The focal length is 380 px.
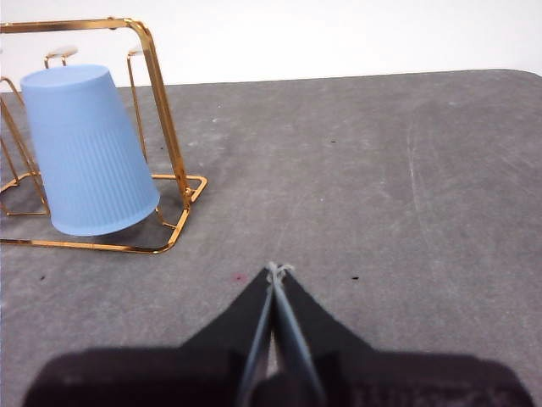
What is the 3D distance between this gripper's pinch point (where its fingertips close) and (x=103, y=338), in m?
0.19

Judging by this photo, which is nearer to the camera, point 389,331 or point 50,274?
point 389,331

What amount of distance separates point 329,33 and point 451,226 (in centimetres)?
48.5

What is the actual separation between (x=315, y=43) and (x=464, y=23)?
0.26 metres

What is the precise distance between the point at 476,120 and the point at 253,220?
0.35 m

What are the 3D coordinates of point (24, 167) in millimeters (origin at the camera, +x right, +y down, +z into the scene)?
(-312, -43, 472)

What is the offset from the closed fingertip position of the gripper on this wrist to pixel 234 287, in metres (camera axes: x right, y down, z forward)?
(-0.034, 0.035, 0.164)

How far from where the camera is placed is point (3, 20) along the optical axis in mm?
685

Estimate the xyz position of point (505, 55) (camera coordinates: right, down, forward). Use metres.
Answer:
(0.412, -0.266, 0.695)

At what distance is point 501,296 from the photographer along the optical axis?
0.874 feet

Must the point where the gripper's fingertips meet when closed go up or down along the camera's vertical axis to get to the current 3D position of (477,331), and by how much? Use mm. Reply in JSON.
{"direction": "down", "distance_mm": 52}

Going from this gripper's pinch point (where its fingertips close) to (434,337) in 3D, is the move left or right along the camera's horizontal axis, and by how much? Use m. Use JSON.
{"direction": "right", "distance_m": 0.098}

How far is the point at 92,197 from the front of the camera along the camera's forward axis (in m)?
0.27

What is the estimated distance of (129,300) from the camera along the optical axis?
0.922ft

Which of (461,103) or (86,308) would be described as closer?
(86,308)

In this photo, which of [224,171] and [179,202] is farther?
[224,171]

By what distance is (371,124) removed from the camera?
52.7cm

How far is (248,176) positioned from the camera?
0.42 meters

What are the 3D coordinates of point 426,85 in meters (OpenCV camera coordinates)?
(0.251, -0.198, 0.649)

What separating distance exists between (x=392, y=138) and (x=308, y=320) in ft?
1.42

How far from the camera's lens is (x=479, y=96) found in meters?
0.59

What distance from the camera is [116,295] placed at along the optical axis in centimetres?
28.6

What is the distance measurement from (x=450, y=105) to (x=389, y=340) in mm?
439

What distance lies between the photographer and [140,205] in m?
0.29

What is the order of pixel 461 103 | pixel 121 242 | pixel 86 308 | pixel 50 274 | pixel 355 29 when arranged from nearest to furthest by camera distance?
pixel 86 308, pixel 50 274, pixel 121 242, pixel 461 103, pixel 355 29

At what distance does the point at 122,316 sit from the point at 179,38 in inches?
22.65

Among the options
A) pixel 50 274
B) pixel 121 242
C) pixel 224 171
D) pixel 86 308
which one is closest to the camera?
pixel 86 308
